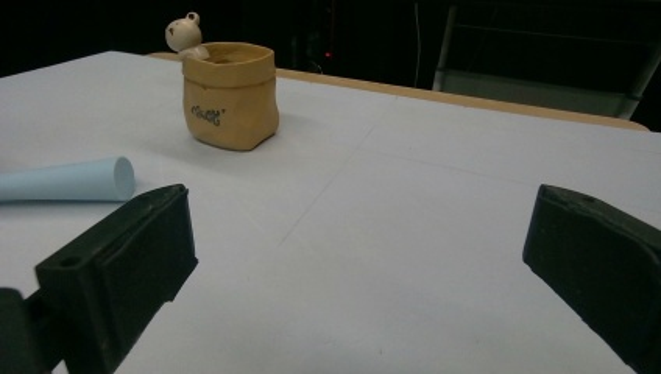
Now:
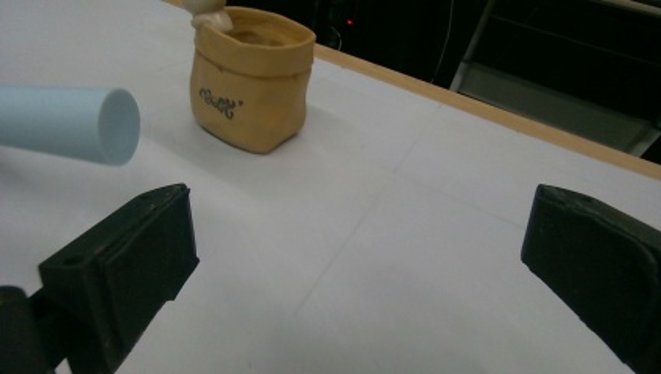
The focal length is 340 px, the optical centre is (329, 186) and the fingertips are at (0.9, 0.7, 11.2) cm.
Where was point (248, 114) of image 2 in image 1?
[230, 118]
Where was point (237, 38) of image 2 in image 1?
[214, 62]
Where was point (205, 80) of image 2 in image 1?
[194, 99]
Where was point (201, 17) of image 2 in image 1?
[185, 52]
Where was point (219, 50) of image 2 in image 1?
[201, 73]
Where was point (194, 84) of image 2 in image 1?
[186, 106]
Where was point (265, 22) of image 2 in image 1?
[236, 50]
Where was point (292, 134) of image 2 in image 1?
[270, 134]
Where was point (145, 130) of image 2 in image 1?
[153, 148]
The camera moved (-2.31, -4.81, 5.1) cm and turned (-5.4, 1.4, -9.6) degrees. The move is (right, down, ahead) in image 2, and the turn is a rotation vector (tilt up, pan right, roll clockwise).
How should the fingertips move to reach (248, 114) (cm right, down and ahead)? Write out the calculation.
Match in image 1: (230, 118)
Lens distortion: small
Corrected for the turn = (230, 118) rotated by (5.4, -1.4, 9.6) degrees = (234, 66)
Parallax in y = 66 - 114 = -48 px
Pixels from centre = 66 - 186 = -120 px
Depth = (focal length * move down - pixels from centre * move ahead) / parallax = (340 * (-4.81) - (-120) * 5.1) / (-48) = (-1635.4 - (-612)) / (-48) = -1023.4 / (-48) = 21.3 cm
Right of the camera = (x - centre x) * depth / focal length = (248 - 329) * 21.3 / 340 = -5.1 cm
Down from the camera = (y - centre y) * depth / focal length = (114 - 186) * 21.3 / 340 = -4.5 cm
From the fingertips = (right, down, depth) - fingertips = (-5.1, -4.5, 21.3) - (0.9, 0.7, 11.2) = (-6.0, -5.2, 10.1) cm
Would closing now pinch that exact spot? no
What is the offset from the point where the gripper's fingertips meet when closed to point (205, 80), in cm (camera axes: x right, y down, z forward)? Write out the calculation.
Match in image 1: (194, 99)
Lens distortion: small
Corrected for the turn = (194, 99) rotated by (5.4, -1.4, 9.6) degrees = (200, 40)
Parallax in y = 40 - 80 = -40 px
Pixels from centre = 40 - 186 = -146 px
Depth = (focal length * move down - pixels from centre * move ahead) / parallax = (340 * (-4.81) - (-146) * 5.1) / (-40) = (-1635.4 - (-744.6)) / (-40) = -890.8 / (-40) = 22.3 cm
Right of the camera ~ -8.3 cm
Down from the camera ~ -7.1 cm
From the fingertips = (right, down, depth) - fingertips = (-8.3, -7.1, 22.3) - (0.9, 0.7, 11.2) = (-9.2, -7.8, 11.1) cm
Would closing now pinch that exact spot? no
